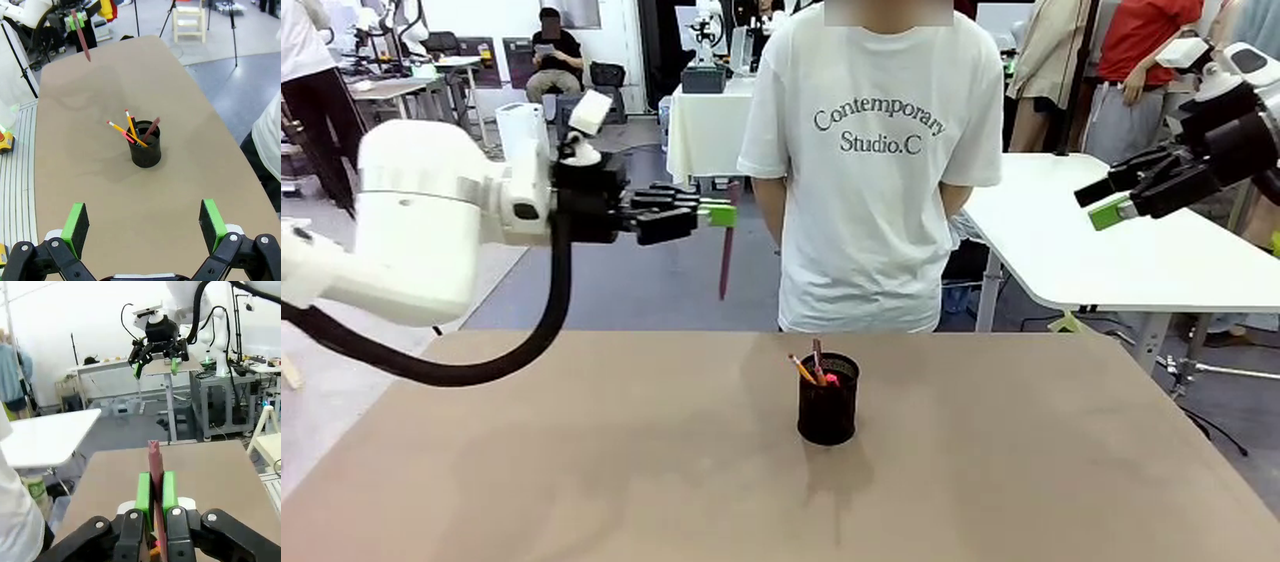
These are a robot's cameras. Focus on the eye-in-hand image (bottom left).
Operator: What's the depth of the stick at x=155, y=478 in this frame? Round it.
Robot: 14 cm
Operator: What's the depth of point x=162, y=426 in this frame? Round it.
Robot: 318 cm
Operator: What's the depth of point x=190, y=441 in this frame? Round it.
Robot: 262 cm
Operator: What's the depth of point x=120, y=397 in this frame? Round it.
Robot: 428 cm
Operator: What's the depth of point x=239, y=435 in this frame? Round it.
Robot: 252 cm
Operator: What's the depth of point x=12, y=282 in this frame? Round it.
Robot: 349 cm
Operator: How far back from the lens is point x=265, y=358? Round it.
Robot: 219 cm
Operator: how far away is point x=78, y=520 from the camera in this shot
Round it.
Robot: 59 cm
